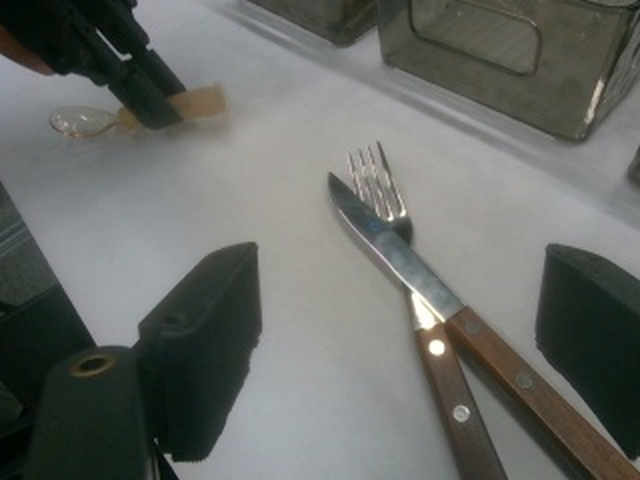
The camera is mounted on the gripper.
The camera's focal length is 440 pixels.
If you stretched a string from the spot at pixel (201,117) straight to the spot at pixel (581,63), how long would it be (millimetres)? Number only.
221
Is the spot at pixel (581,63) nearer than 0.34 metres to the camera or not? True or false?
True
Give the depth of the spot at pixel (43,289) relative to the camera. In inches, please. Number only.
45.3
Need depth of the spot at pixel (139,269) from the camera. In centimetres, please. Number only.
24.2
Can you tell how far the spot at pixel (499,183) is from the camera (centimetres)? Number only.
22.5
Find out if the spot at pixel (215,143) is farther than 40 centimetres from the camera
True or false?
False
